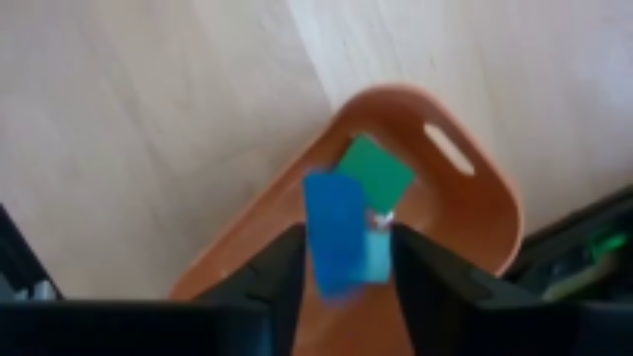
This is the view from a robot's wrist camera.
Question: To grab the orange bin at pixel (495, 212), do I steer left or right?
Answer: right

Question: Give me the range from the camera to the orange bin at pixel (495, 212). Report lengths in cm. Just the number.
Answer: 15.7

